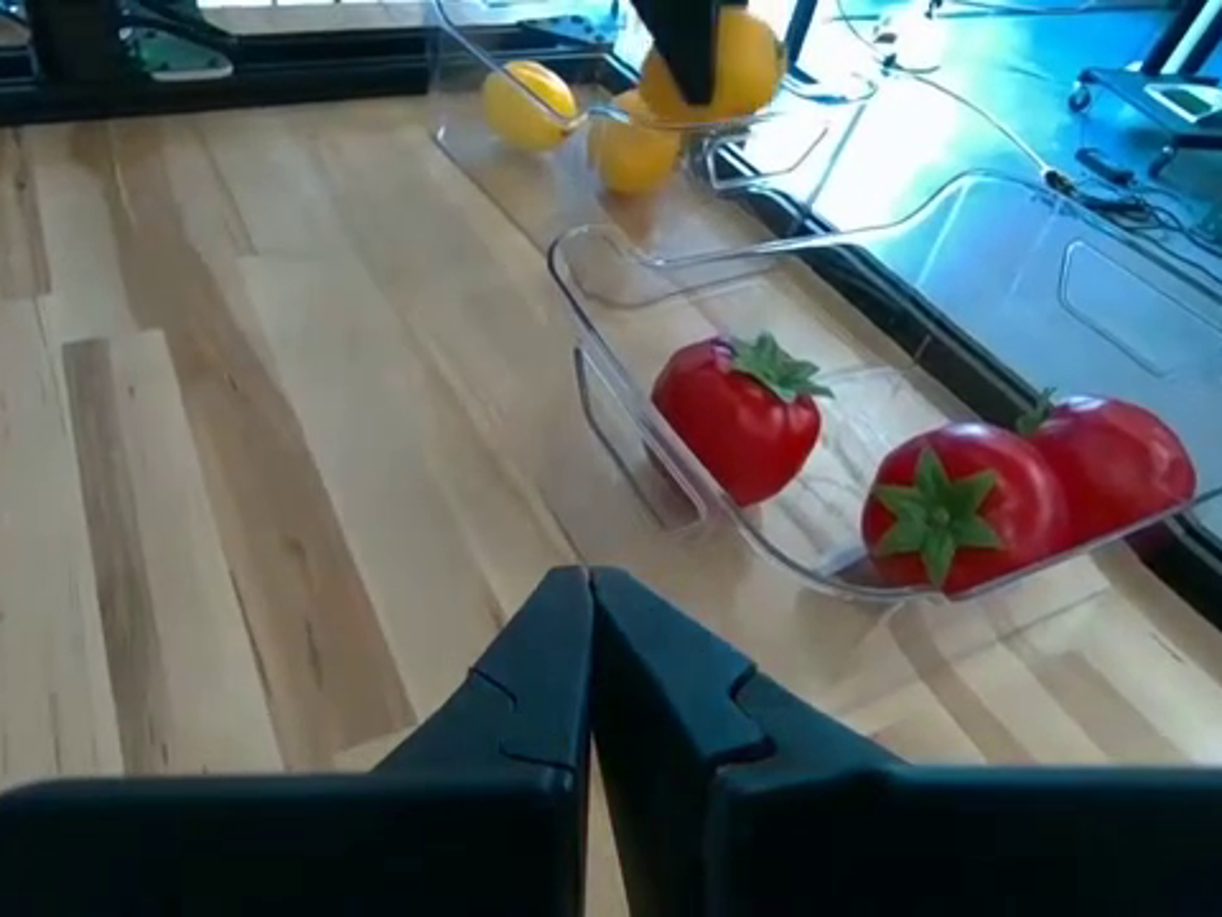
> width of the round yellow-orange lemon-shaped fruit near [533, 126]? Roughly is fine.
The round yellow-orange lemon-shaped fruit near [533, 126]: about 6 cm.
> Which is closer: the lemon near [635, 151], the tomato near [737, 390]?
The tomato, it seems.
